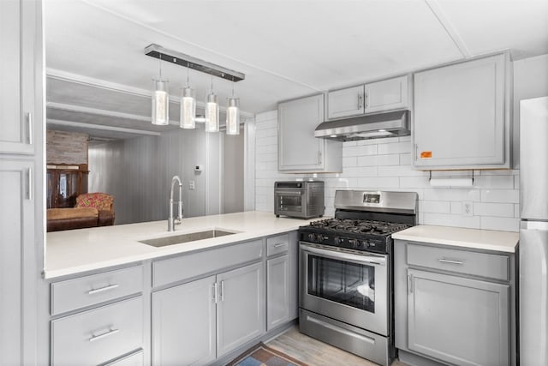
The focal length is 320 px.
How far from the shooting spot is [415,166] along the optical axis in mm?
2510

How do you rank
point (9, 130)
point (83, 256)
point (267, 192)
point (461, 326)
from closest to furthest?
point (9, 130) → point (83, 256) → point (461, 326) → point (267, 192)

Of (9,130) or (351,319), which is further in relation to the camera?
(351,319)

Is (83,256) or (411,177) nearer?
(83,256)

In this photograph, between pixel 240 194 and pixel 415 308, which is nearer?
pixel 415 308

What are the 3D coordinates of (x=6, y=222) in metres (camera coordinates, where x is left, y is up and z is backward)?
(1.11, -0.16, -1.31)

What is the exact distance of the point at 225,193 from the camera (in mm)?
4457

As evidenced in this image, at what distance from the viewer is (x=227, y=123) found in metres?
2.39

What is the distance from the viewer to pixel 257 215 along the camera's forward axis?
357 cm

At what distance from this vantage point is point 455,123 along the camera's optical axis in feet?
7.60

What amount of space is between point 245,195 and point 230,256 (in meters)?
1.93

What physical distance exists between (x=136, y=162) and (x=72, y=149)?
103 centimetres

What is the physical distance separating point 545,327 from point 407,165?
1.51m

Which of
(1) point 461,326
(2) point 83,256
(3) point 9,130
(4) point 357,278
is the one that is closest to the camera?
(3) point 9,130

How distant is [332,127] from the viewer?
111 inches

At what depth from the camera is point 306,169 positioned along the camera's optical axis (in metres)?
3.21

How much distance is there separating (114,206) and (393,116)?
4263 mm

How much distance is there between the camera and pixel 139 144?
5.08m

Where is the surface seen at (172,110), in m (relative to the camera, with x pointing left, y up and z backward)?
(1.17, 0.84, -3.65)

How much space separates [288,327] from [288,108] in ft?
7.05

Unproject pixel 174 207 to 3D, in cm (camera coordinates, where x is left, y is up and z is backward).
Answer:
(150, -36, -478)

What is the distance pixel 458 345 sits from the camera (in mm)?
2062

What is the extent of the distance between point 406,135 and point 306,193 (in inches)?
41.1
